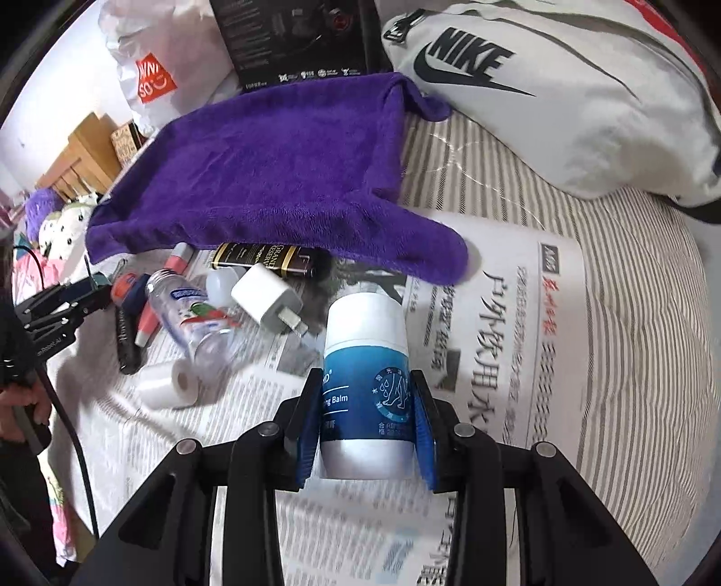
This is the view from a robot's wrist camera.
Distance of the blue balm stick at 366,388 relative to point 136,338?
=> 18.8 centimetres.
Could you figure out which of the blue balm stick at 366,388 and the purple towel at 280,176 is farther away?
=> The purple towel.
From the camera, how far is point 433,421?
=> 7.8 centimetres.
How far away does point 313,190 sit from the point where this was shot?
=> 19.1 centimetres.
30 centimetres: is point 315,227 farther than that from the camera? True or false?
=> False.
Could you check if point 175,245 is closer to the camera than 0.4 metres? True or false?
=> True.
